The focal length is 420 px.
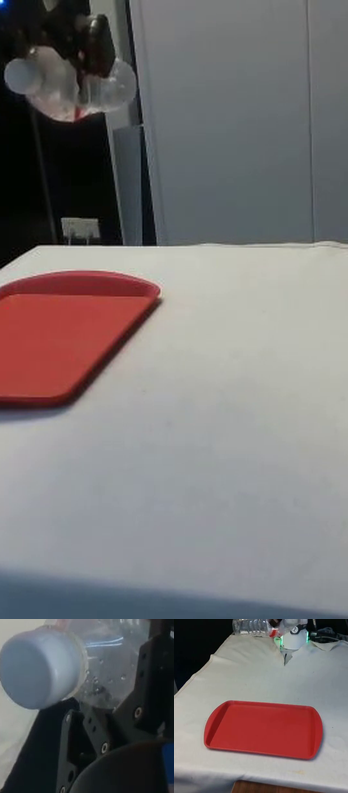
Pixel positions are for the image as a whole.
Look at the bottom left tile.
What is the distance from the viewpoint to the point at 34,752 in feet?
3.71

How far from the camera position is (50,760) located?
1260mm

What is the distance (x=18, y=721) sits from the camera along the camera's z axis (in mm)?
935

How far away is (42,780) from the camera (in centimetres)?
129.3

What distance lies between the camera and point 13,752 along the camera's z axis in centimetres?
102.9

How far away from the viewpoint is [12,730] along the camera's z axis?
0.95 meters

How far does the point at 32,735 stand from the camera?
3.425ft

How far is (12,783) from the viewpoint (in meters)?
1.17
